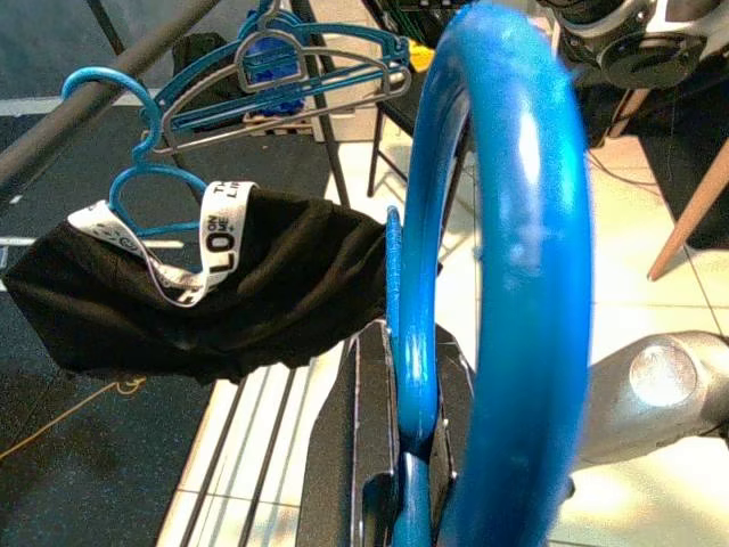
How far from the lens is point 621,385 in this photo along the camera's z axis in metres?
0.385

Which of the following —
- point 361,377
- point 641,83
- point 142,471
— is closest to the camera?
point 361,377

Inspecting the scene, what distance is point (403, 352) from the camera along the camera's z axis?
8.4 centimetres

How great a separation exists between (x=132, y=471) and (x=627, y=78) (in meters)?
1.070

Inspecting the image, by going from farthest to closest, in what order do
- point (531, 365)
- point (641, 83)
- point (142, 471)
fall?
point (142, 471) → point (641, 83) → point (531, 365)

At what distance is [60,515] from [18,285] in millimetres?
827

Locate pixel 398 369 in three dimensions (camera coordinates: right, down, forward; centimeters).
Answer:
(0.6, 1.7, 8.3)

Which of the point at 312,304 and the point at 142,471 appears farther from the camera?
the point at 142,471

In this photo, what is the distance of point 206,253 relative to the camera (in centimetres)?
32.5

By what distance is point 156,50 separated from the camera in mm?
308

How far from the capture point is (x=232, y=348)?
0.366 meters

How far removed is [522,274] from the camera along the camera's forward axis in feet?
0.188

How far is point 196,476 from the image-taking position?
0.941m

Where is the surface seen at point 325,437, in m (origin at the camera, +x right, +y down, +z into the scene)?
(-0.006, 0.025, 0.071)

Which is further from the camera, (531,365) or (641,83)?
(641,83)

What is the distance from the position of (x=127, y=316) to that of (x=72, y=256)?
0.185 feet

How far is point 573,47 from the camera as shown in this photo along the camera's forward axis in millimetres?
342

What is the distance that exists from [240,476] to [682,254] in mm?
1343

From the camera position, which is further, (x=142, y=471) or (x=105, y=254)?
(x=142, y=471)

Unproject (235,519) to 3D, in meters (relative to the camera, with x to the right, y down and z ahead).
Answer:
(-0.250, 0.468, 0.875)

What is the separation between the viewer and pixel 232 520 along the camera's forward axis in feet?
2.866

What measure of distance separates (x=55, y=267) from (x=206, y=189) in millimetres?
124

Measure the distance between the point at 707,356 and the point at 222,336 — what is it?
377 millimetres
